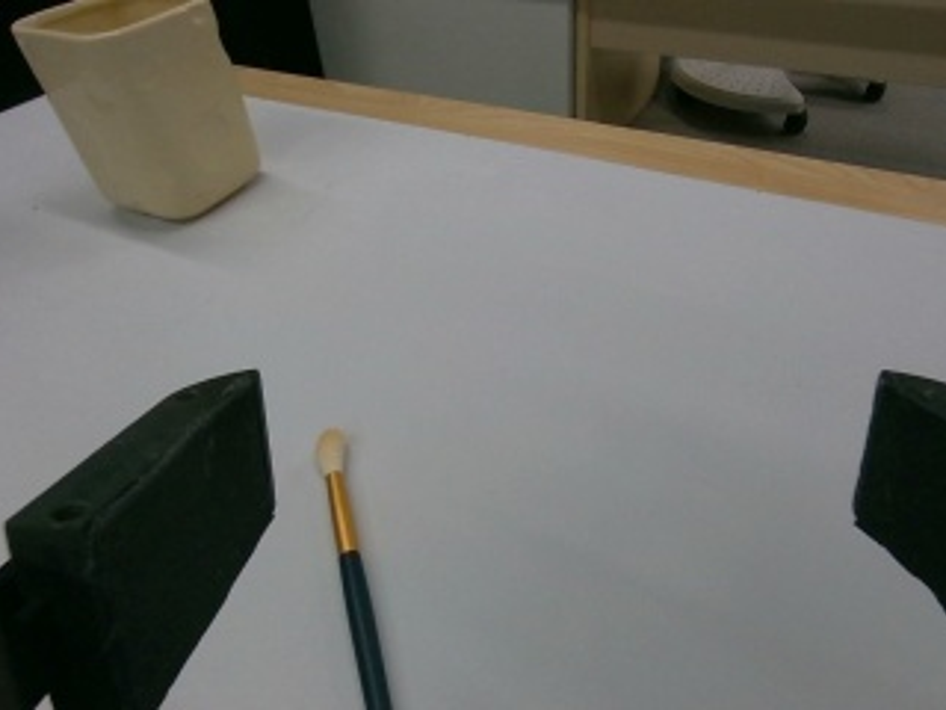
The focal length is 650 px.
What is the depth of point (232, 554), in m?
0.081
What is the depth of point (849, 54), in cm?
118.4
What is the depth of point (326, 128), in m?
0.478
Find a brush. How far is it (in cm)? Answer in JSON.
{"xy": [332, 445], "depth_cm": 24.3}
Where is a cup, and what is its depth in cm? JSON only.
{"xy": [128, 63], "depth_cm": 32.1}
